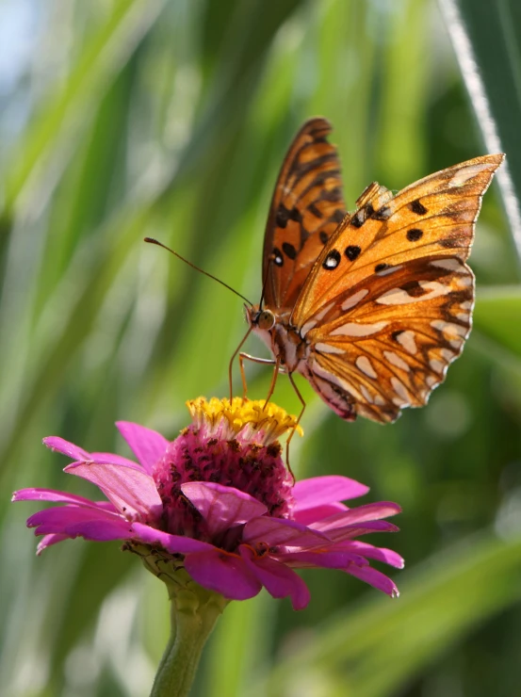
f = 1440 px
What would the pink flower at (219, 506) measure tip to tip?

About 0.060 m.

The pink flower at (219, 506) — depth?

0.221 m, roughly.

